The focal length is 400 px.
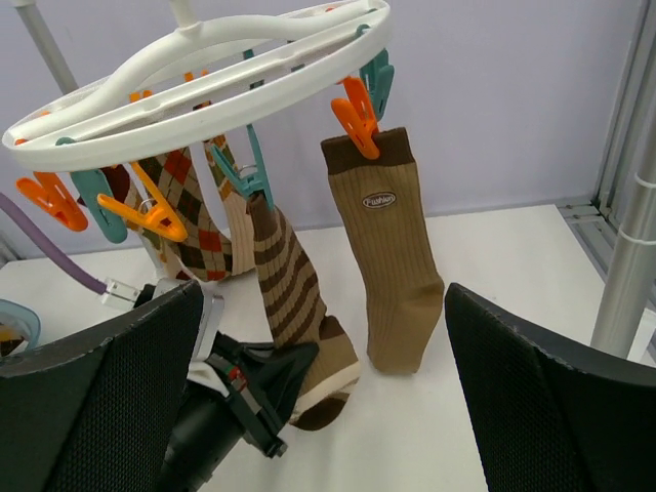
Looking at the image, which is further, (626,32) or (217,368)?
(626,32)

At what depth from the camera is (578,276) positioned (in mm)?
529

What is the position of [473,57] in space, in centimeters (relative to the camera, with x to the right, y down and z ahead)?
(20.2, -26.4, 56.1)

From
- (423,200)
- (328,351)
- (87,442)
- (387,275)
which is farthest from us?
(423,200)

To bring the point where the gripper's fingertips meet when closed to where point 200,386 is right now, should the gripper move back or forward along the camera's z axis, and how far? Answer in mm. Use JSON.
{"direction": "forward", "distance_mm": 115}

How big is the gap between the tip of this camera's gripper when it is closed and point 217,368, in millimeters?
143

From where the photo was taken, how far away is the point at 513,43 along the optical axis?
546mm

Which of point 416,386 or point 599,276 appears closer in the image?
point 416,386

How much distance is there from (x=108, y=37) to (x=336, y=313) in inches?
20.61

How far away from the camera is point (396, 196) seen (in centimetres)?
30.0

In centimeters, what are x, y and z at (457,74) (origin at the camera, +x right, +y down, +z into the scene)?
(18.5, -24.7, 57.6)

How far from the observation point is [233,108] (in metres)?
0.219

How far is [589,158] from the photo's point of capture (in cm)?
63.6

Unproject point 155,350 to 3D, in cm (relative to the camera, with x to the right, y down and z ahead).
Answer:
(-4.8, 2.9, 11.1)

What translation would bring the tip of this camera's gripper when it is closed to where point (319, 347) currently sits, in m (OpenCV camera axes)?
(-0.007, 0.076, 0.218)

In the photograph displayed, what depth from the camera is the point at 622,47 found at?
0.537 meters

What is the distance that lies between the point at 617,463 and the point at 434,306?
313 millimetres

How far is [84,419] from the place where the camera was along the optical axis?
7.9 centimetres

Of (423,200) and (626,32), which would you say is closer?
(626,32)

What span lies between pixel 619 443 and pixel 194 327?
12.3 cm

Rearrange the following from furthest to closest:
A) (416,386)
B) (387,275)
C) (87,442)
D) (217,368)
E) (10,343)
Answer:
(10,343) → (416,386) → (387,275) → (217,368) → (87,442)

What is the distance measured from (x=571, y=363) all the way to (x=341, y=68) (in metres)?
0.211

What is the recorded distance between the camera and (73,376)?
76 millimetres

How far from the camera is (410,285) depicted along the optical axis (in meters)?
0.352

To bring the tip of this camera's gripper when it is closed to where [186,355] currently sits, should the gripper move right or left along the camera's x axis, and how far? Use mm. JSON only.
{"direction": "left", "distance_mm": 45}

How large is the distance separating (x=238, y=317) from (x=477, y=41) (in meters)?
0.513

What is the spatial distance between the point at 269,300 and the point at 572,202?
0.595 metres
